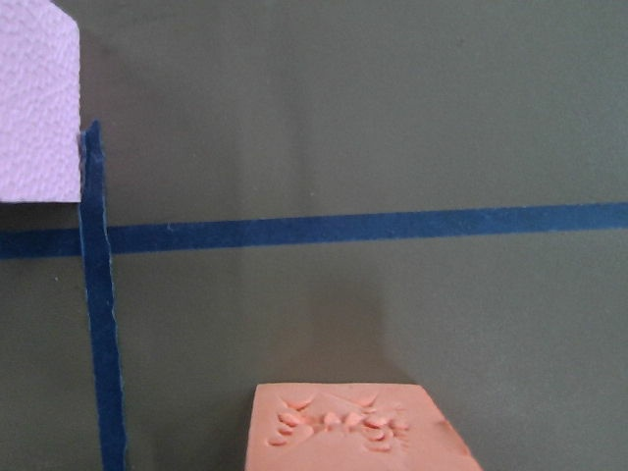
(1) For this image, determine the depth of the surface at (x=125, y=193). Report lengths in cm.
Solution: 16.0 cm
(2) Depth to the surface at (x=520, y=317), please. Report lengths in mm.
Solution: 174 mm
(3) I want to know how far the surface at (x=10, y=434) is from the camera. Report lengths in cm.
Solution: 16.3 cm
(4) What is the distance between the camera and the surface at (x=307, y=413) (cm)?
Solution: 14.5 cm
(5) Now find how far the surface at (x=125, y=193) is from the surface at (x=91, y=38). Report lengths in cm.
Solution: 5.4 cm
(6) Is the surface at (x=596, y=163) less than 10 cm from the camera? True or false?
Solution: false
